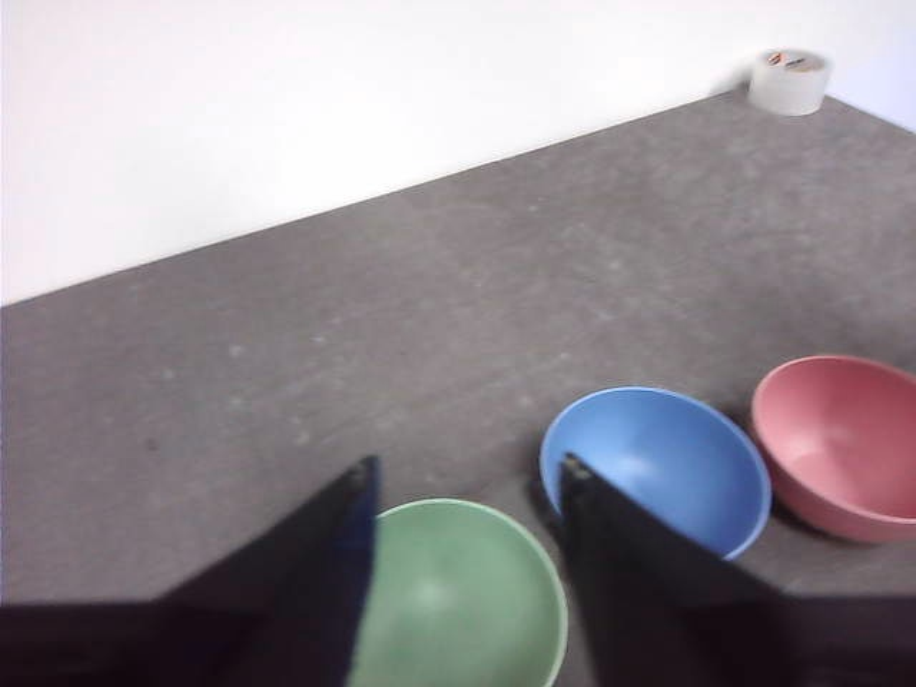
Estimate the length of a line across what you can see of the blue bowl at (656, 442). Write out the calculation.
True size ≈ 15.2 cm
Edge pixels: (547, 432), (770, 494)
Size in pixels = sqrt((770 - 547)^2 + (494 - 432)^2) = 231 px
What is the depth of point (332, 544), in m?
0.099
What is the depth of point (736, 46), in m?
1.005
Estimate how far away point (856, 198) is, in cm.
81.5
